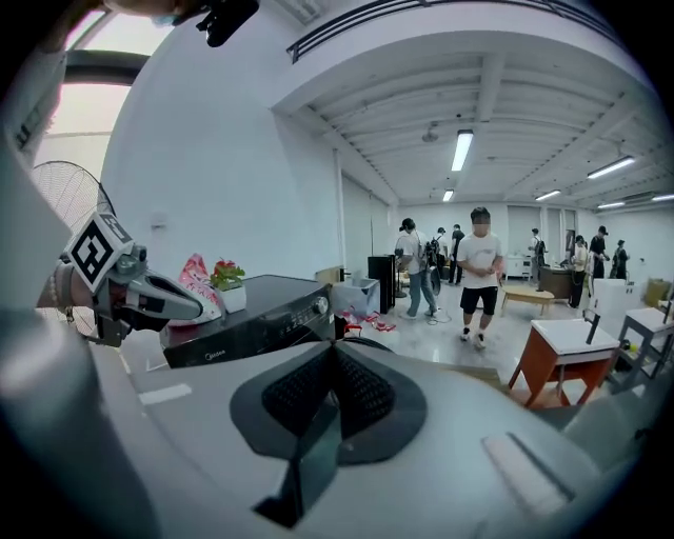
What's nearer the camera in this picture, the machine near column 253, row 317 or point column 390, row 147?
machine near column 253, row 317
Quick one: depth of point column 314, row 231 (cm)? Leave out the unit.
174.1
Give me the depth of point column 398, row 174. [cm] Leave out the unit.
322.5
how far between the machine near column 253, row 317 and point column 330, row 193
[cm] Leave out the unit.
193.9
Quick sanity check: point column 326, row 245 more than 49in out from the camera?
yes
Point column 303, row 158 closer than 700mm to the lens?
no
